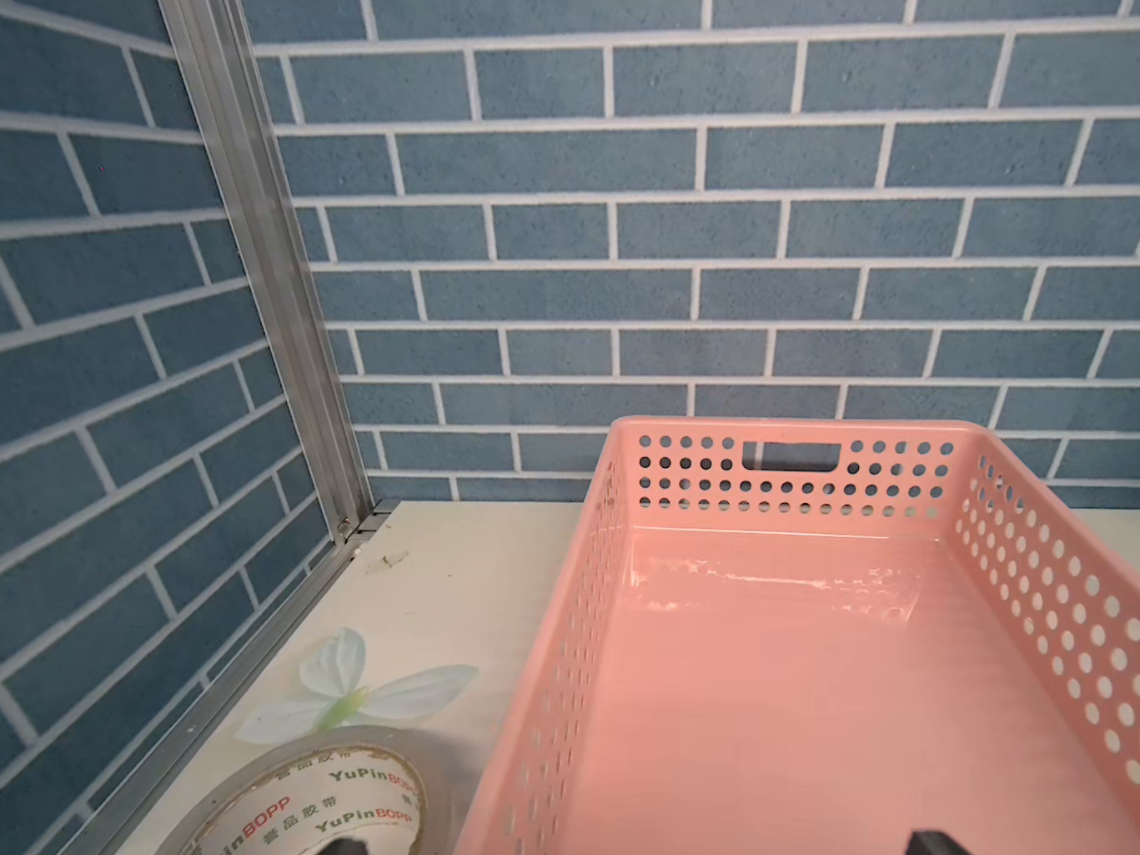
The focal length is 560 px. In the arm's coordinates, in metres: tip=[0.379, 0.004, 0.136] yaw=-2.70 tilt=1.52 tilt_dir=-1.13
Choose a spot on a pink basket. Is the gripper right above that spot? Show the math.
Pink basket: at (1068, 650)
Going straight down, the gripper lands: below the image
Gap right in the image ≈ 0.206 m
Gap up in the image ≈ 0.143 m
Image right, in the arm's axes = (cos(yaw), sin(yaw)) = (cos(-2.70), sin(-2.70)) = (-0.904, -0.427)
Image up, in the arm's axes = (-sin(yaw), cos(yaw)) = (0.427, -0.904)
Move = gap right × image right + gap up × image up = 0.206 × (-0.904, -0.427) + 0.143 × (0.427, -0.904) = (-0.125, -0.217) m
Target = tip + move = (0.379, 0.004) + (-0.125, -0.217) = (0.254, -0.213) m
Distance to move = √((-0.125)² + (-0.217)²) = 0.250 m
Lined up (within 0.02 m)? 0.250 ≥ 0.02, so no
